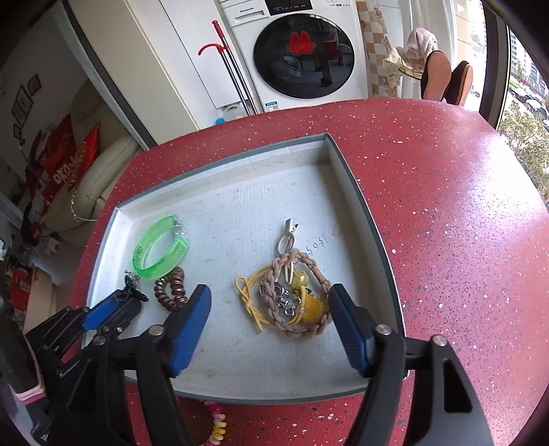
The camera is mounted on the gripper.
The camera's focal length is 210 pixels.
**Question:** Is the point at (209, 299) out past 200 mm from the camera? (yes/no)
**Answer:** no

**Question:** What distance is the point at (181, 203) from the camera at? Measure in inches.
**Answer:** Roughly 9.6 in from the viewpoint.

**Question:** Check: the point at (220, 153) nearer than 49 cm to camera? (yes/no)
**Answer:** yes

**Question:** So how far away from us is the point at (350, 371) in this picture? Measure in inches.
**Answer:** That's 4.4 in.

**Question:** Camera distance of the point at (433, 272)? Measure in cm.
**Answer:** Close to 12.7 cm.

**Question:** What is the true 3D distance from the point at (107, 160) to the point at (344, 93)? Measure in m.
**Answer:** Roughly 1.265 m.

